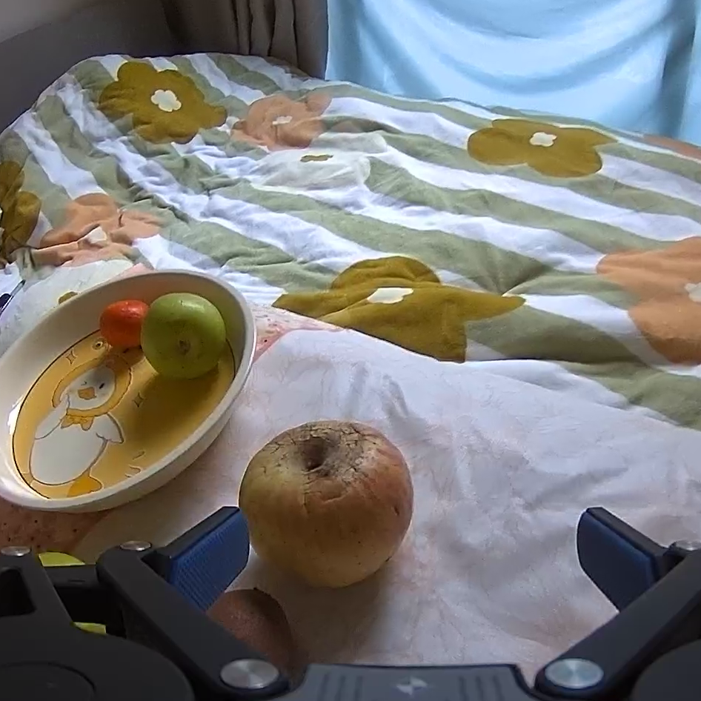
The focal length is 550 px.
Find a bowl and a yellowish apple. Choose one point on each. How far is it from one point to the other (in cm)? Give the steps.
Bowl: pixel (3, 462), depth ≈ 27.2 cm
Yellowish apple: pixel (327, 502), depth ≈ 20.5 cm
Offset in the image plane ≈ 22.0 cm
Depth offset = 27.2 - 20.5 = 6.7 cm
Straight-line distance = sqrt(offset in the image plane^2 + depth offset^2) = sqrt(22.0^2 + 6.7^2) = 23.0 cm
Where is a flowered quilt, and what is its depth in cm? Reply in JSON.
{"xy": [477, 224], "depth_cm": 80.8}
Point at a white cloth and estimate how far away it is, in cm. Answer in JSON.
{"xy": [514, 462], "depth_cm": 28.2}
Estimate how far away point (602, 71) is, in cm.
123.1
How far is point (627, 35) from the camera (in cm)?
113.9
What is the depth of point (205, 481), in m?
0.283
